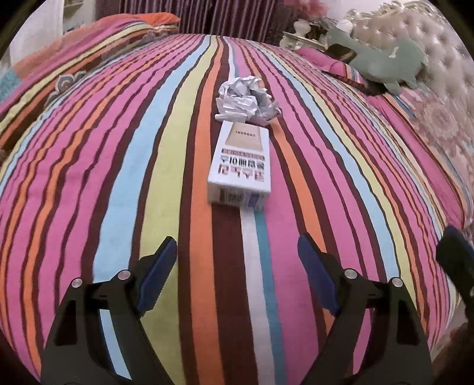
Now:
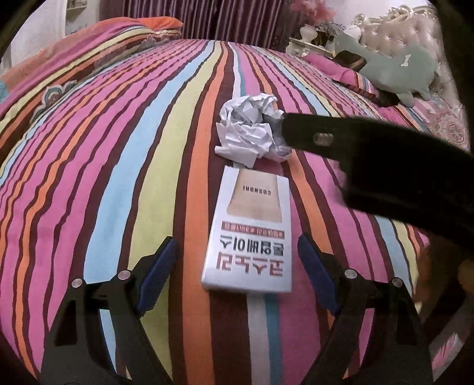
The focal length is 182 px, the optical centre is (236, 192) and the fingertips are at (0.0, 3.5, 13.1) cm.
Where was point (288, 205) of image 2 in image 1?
[267, 147]
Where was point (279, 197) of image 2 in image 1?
[260, 139]
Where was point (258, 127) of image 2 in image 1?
[247, 98]
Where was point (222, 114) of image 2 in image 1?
[220, 91]
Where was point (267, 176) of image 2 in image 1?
[253, 126]
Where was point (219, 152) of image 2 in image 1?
[218, 118]
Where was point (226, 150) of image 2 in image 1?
[223, 116]
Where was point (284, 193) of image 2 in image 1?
[264, 137]
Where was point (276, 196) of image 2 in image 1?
[258, 137]
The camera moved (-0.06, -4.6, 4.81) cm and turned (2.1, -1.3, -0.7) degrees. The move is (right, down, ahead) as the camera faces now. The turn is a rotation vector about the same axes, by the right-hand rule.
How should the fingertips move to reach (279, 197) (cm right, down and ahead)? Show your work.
Same point in image 1: (260, 139)
Lens distortion: small
With the camera's turn undone = (260, 139) rotated by (-2.1, 1.3, 0.7) degrees = (265, 146)
Disparity in y = 146 − 197 = -51 px
Pixels from centre = 146 − 192 = -46 px
Depth = (focal length × move down − pixels from centre × move ahead) / disparity = (182 × (-4.6) − (-46) × 4.81) / (-51) = (-837.2 − (-221.26)) / (-51) = -615.94 / (-51) = 12.1 cm
Right of the camera = (x − centre x) × depth / focal length = (279 − 236) × 12.1 / 182 = 2.9 cm
Down from the camera = (y − centre y) × depth / focal length = (197 − 192) × 12.1 / 182 = 0.3 cm
From the fingertips = (right, down, depth) − fingertips = (2.9, 0.3, 12.1) − (0.0, 3.5, 13.1) = (2.9, -3.2, -1.0) cm
If I closed now, would that point be between the fingertips? no
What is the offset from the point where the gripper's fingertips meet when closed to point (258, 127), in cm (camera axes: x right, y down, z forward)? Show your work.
Same point in image 1: (247, 98)
Lens distortion: too large to triangulate
Estimated depth ≈ 14.1 cm
Right of the camera ≈ 1.8 cm
Down from the camera ≈ -5.3 cm
From the fingertips = (right, down, depth) − fingertips = (1.8, -5.3, 14.1) − (0.0, 3.5, 13.1) = (1.8, -8.8, 1.0) cm
If I closed now, would that point be between the fingertips? no
